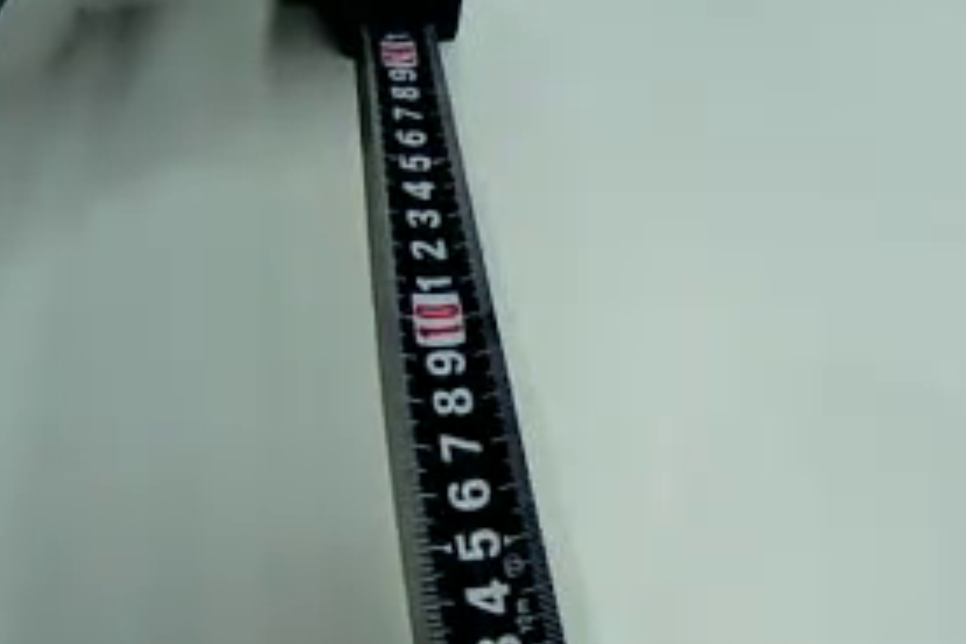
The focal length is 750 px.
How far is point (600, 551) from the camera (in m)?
0.145
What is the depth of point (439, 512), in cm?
13.8
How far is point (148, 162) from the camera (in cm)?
19.9
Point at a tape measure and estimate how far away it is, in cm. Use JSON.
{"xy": [477, 575], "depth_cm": 13.3}
